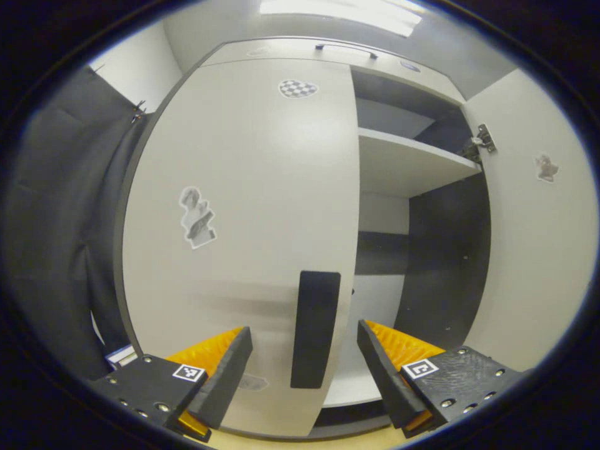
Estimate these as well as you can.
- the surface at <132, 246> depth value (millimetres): 165
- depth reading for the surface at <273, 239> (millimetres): 179
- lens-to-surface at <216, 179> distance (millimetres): 179
